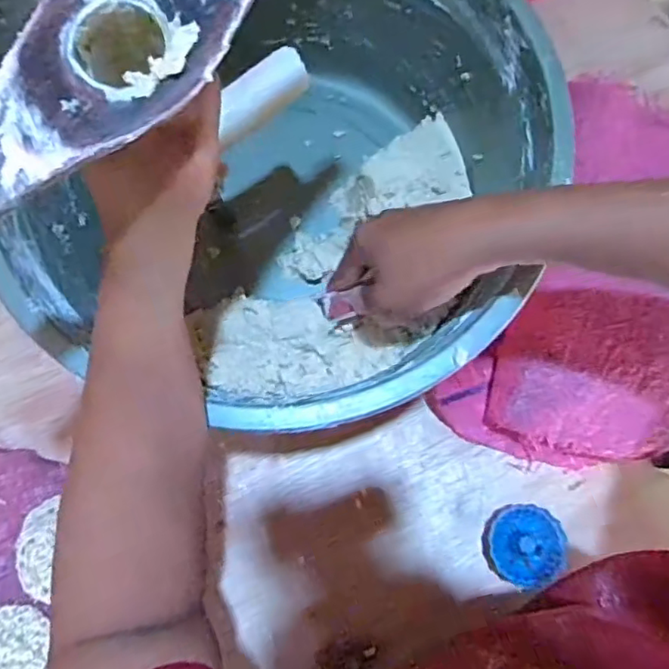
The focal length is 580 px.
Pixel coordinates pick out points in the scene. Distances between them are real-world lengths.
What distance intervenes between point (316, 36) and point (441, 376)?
0.389 meters

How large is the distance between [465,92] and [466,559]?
0.395 meters

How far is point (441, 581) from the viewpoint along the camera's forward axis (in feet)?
1.577

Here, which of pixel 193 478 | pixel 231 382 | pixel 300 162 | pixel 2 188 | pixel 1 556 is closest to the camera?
pixel 2 188

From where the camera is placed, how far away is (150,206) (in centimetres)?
26.8

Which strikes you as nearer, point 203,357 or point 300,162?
point 203,357

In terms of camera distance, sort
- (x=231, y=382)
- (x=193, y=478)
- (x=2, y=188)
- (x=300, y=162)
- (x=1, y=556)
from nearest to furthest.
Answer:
1. (x=2, y=188)
2. (x=193, y=478)
3. (x=231, y=382)
4. (x=1, y=556)
5. (x=300, y=162)

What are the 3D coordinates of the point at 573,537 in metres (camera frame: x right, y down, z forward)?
(0.198, 0.169, 0.491)

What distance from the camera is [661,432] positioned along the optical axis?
1.573 feet

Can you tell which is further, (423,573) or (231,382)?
(423,573)

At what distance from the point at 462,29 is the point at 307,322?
0.272 metres

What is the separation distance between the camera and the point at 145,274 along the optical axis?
11.10 inches

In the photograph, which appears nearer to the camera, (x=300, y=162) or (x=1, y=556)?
(x=1, y=556)

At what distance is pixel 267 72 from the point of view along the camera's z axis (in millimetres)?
401

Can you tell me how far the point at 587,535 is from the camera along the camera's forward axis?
1.614 ft

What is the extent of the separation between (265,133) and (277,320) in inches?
9.81

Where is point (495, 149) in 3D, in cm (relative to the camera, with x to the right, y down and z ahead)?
(13.2, -15.3, 48.2)

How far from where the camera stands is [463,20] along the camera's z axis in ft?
1.533

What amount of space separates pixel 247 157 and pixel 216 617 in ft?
1.370

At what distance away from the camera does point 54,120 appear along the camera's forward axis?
0.212 metres

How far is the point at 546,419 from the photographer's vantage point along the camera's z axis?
48.5 cm

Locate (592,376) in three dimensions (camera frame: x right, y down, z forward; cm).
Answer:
(21.0, 3.4, 48.2)

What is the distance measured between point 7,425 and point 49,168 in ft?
1.176
